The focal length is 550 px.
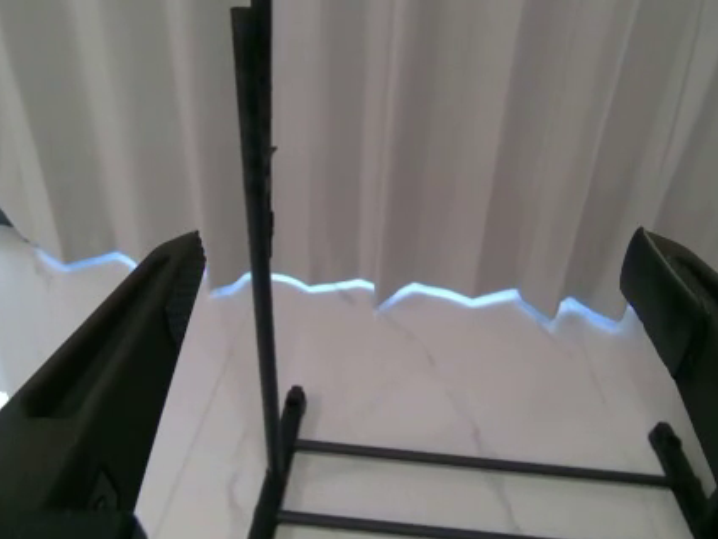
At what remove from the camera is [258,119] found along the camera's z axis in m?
0.53

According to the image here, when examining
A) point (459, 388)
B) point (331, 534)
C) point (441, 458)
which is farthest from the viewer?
point (459, 388)

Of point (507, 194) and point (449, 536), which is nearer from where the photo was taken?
point (449, 536)

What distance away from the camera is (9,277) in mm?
1398

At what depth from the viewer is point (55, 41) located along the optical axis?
119.5 centimetres

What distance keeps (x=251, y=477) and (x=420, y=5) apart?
0.94 m

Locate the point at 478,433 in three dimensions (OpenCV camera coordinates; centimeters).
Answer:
(23.5, 31.9, 106.8)

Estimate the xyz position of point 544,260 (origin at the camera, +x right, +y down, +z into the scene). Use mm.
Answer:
(456, -22, 1333)

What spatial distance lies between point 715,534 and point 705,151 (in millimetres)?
768

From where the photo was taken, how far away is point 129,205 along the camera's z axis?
54.70 inches

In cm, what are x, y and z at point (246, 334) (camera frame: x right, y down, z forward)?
(-25.2, 14.8, 125.2)

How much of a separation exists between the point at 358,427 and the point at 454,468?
196 millimetres

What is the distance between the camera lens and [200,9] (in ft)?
3.61

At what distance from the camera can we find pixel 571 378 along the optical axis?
3.963 ft

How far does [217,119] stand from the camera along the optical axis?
121.7 centimetres

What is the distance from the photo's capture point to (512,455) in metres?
1.03

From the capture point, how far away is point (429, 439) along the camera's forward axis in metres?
1.05

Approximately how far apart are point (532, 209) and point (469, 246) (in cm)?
17.2

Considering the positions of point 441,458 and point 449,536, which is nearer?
point 449,536

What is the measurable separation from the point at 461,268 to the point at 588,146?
0.41 meters

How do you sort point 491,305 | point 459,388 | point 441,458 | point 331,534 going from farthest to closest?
point 491,305, point 459,388, point 441,458, point 331,534

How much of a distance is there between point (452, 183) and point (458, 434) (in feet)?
1.85
